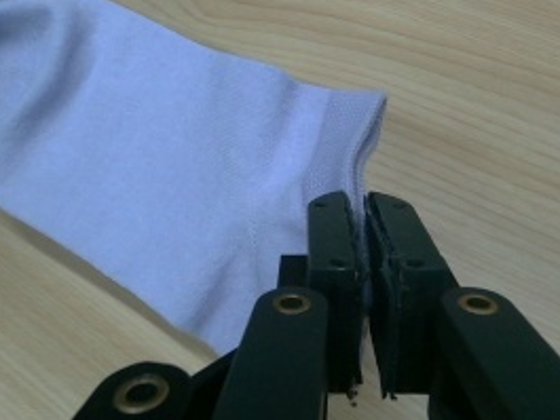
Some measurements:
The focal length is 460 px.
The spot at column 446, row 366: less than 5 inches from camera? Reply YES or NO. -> YES.
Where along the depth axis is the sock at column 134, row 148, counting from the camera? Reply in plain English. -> The distance from the camera to the sock at column 134, row 148 comes out to 5.9 inches.
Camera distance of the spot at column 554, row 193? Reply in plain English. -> Seen from the camera, the spot at column 554, row 193 lies at a depth of 6.3 inches.
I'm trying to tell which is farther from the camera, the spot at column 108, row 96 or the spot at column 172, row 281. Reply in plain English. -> Out of the spot at column 108, row 96 and the spot at column 172, row 281, the one further from the camera is the spot at column 108, row 96.
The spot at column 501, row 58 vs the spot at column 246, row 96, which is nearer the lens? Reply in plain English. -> The spot at column 501, row 58 and the spot at column 246, row 96 differ in depth, and the closer of them is the spot at column 246, row 96.
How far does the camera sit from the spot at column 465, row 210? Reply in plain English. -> The depth at the spot at column 465, row 210 is 6.4 inches.
